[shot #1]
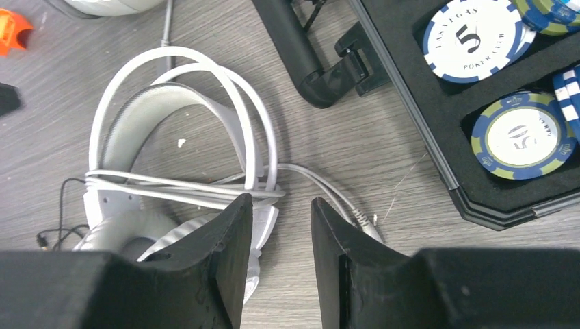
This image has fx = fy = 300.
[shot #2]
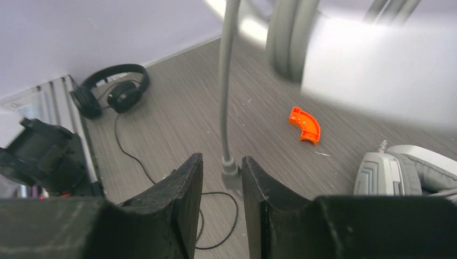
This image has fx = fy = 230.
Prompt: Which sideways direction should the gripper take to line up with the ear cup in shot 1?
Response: left

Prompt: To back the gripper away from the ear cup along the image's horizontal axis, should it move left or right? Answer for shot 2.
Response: right

